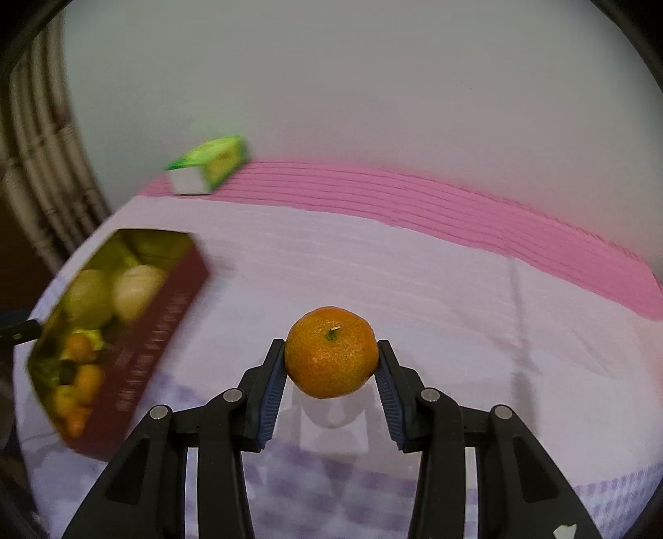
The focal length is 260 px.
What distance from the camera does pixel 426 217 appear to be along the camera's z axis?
0.29 metres

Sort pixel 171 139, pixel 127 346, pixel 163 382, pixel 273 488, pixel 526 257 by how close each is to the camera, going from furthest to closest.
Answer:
pixel 171 139 → pixel 526 257 → pixel 163 382 → pixel 127 346 → pixel 273 488

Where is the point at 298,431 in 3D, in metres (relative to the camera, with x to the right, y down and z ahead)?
(-0.021, 0.099, 0.148)

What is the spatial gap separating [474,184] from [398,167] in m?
0.12

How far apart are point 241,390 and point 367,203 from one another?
0.933 ft

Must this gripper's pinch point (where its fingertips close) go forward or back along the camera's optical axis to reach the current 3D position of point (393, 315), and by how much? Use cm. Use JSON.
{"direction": "forward", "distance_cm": 7.6}

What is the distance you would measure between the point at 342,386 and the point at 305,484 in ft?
0.31

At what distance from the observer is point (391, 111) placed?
30.3cm

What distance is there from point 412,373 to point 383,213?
9.57 inches

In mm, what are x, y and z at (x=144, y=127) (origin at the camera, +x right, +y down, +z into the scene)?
(-482, -402, 438)

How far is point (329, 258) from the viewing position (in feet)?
0.83

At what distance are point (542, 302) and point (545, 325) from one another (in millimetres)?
31

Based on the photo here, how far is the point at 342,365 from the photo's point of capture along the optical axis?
92mm

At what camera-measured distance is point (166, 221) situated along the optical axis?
1.090ft

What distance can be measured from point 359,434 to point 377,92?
401 mm

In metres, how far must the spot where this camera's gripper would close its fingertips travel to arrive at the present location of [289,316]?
0.09

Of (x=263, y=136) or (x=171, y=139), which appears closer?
(x=263, y=136)

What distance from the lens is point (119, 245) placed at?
0.26m

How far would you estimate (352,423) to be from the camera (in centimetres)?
15.1

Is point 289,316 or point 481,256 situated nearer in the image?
point 289,316

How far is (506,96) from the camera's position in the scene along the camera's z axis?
0.21 metres

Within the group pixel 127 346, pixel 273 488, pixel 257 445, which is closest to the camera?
pixel 257 445

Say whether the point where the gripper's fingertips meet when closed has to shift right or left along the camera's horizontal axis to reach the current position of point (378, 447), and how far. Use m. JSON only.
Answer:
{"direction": "right", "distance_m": 0.030}

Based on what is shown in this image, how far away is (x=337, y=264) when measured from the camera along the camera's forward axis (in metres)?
0.25

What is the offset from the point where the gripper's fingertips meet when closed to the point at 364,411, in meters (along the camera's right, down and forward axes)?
(0.022, 0.050, 0.027)

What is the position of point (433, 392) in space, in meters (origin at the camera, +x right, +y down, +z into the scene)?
(0.035, 0.037, 0.075)
